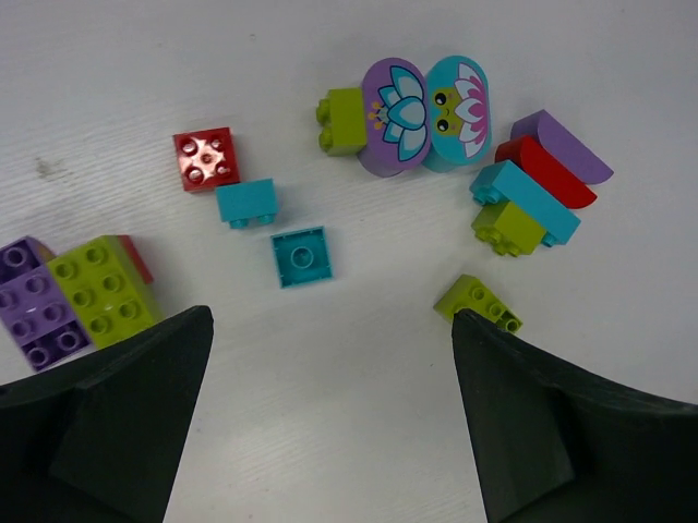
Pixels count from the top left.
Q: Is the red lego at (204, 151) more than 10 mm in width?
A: Yes
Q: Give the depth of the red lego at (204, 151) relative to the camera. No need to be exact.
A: 235 mm
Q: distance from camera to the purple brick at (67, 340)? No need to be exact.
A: 213 mm
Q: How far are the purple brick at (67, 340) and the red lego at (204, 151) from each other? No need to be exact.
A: 121 mm
